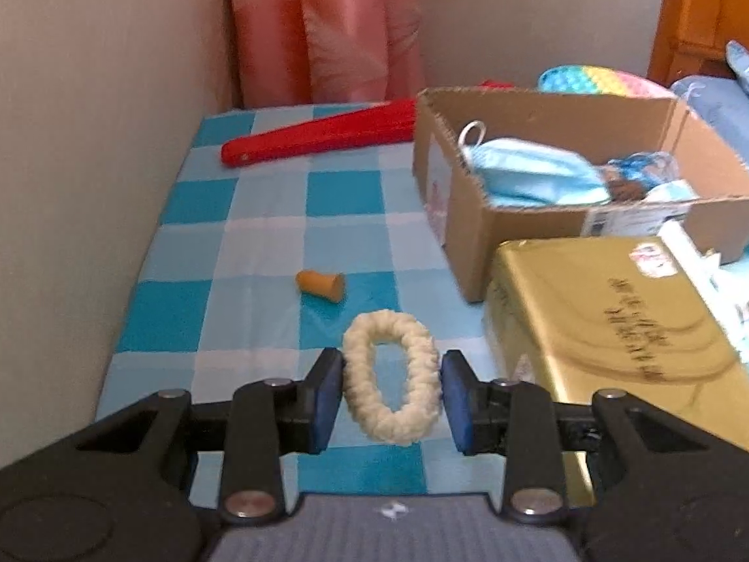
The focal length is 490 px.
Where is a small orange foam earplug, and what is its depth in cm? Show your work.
Pixel: (320, 285)
Edges: (296, 283), (345, 289)
Apparent size = √((345 - 296)² + (289 - 283)²) = 49 px
True size ≈ 2.8 cm
Distance from the camera = focal length × true size / apparent size = 490 × 2.8 / 49 = 28.0 cm
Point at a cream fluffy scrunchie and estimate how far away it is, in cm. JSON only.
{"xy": [400, 427], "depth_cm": 12.7}
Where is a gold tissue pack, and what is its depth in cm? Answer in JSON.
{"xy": [586, 314], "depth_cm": 18.0}
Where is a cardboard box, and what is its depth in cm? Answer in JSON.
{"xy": [603, 129], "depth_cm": 35.0}
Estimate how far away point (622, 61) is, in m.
1.126
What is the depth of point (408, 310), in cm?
26.1
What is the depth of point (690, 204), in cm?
24.1
